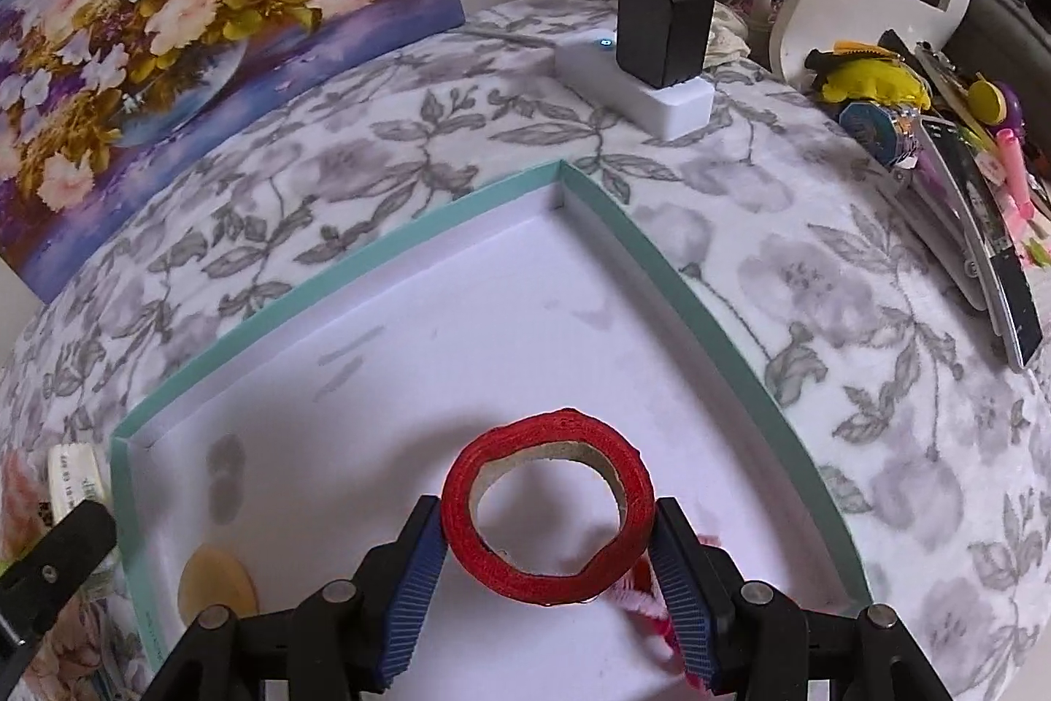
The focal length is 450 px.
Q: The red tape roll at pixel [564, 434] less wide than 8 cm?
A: Yes
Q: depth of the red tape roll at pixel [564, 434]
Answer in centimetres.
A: Approximately 11.9 cm.
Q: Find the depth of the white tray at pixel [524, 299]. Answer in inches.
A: The camera is 7.7 in from the white tray at pixel [524, 299].
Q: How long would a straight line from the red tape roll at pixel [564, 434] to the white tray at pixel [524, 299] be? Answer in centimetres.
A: Best guess: 9.3 cm.
